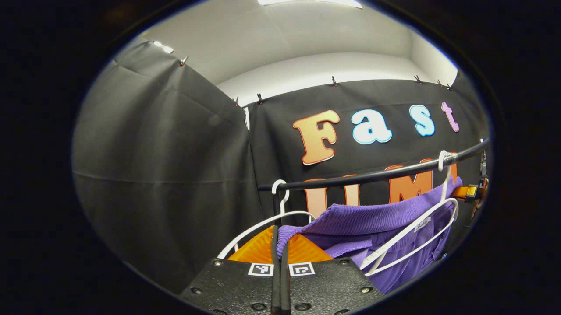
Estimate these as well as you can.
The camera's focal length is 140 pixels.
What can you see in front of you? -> I see a purple garment and white hangers by a dark rail, with black curtains and colourful letters behind them and my gripper at the bottom.
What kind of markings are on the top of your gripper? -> There are small black-and-white square markers on it.
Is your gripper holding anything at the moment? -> Nothing that I can clearly see.
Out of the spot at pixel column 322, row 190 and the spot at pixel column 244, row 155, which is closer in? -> the spot at pixel column 322, row 190
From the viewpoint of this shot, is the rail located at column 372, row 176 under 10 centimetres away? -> no
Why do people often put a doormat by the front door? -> So that people can wipe dirt and water off their shoes before coming in.
